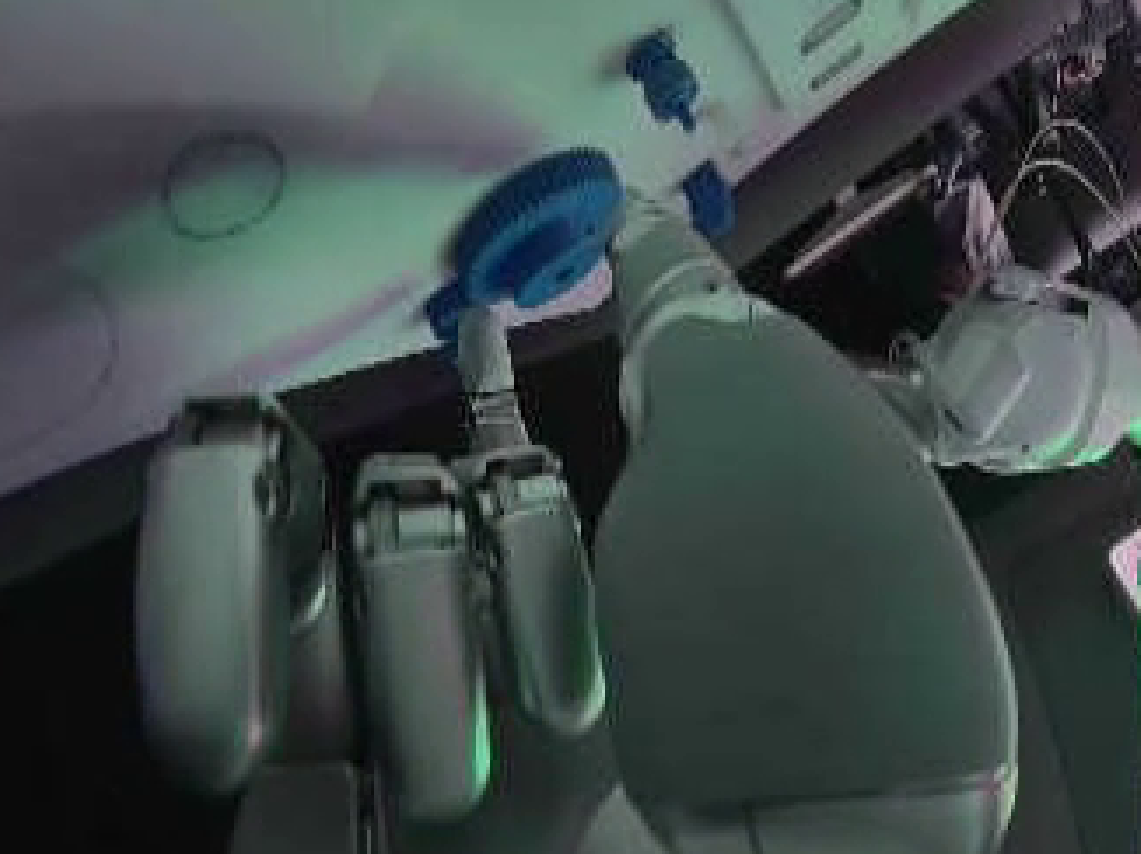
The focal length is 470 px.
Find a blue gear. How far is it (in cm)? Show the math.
Location: (547, 225)
Edges: (461, 271), (621, 191)
Span in pixels = √((621 - 461)² + (271 - 191)²) = 179 px
Actual span ≈ 5.4 cm
Depth = focal length × actual span / span in pixels = 470 × 5.4 / 179 = 14.2 cm
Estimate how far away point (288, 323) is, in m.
0.12
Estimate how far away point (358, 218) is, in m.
0.10
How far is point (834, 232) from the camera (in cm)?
147.8
